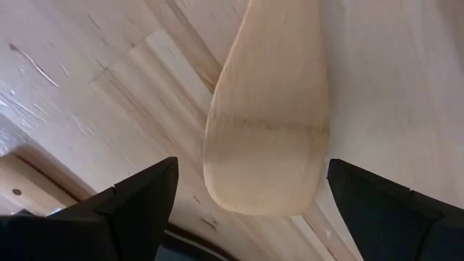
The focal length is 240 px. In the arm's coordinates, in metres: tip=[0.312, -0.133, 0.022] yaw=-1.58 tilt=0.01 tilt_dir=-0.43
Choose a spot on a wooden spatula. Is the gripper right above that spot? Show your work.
Wooden spatula: pixel (270, 138)
Going straight down, the gripper lands at: (253, 163)
Error right in the image ≈ 0.008 m
Error up in the image ≈ 0.014 m
Image right, in the arm's axes = (cos(yaw), sin(yaw)) = (cos(-1.58), sin(-1.58)) = (-0.009, -1.000)
Image up, in the arm's axes = (-sin(yaw), cos(yaw)) = (1.000, -0.009)
Move = error right × image right + error up × image up = 0.008 × (-0.009, -1.000) + 0.014 × (1.000, -0.009) = (0.014, -0.008) m
New position = tip + move = (0.312, -0.133) + (0.014, -0.008) = (0.326, -0.141) m
Distance to move = √(0.014² + (-0.008)²) = 0.016 m
Lined up (within 0.02 m)? 0.016 < 0.02, so yes
